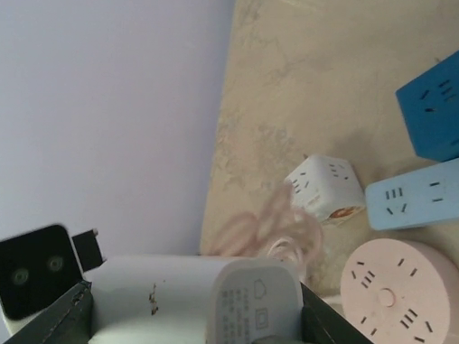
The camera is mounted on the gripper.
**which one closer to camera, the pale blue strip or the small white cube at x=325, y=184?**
pale blue strip

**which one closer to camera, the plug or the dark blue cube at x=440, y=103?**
plug

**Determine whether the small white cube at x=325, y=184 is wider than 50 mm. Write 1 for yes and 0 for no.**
1

